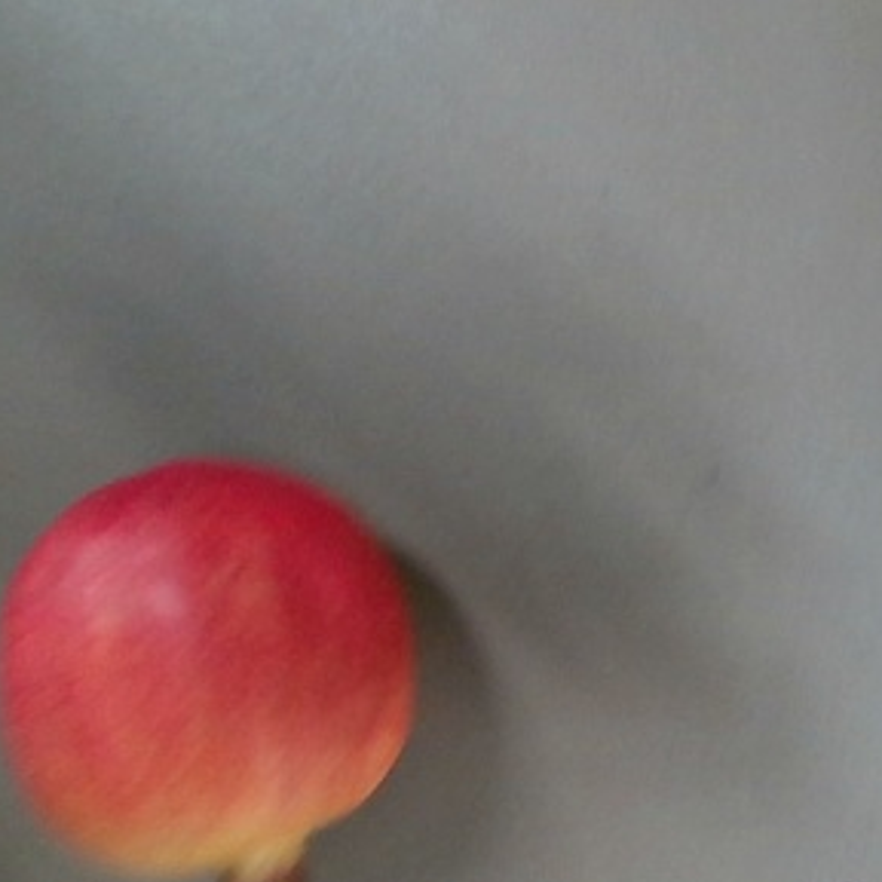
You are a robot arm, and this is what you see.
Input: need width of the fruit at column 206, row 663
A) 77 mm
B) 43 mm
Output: A) 77 mm
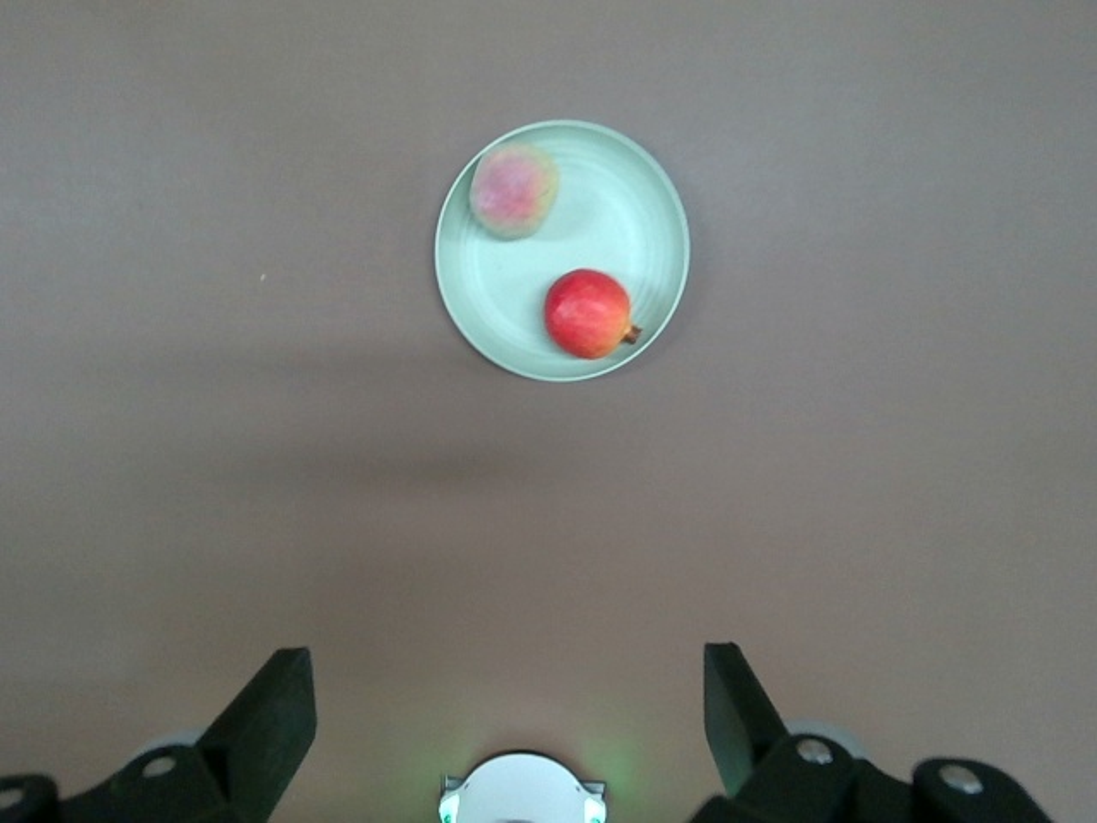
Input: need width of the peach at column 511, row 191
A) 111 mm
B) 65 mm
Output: B) 65 mm
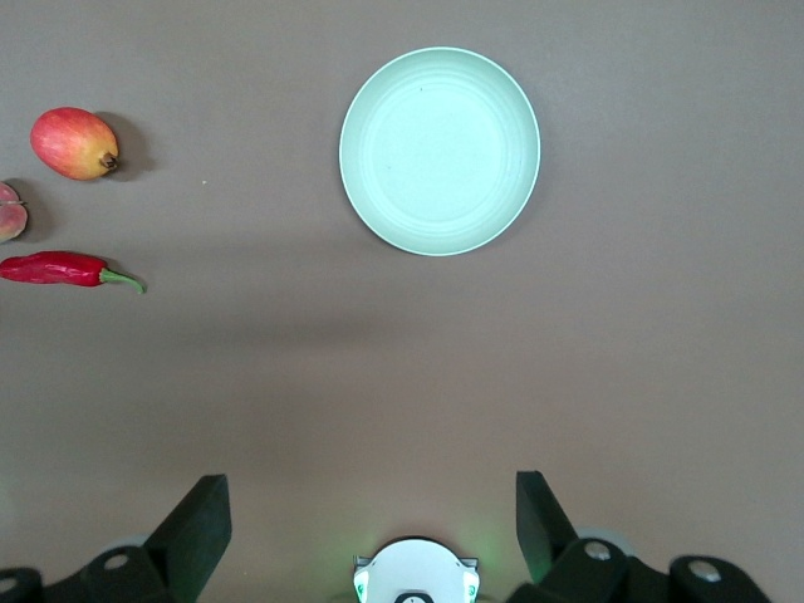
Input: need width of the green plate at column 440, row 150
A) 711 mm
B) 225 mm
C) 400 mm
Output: B) 225 mm
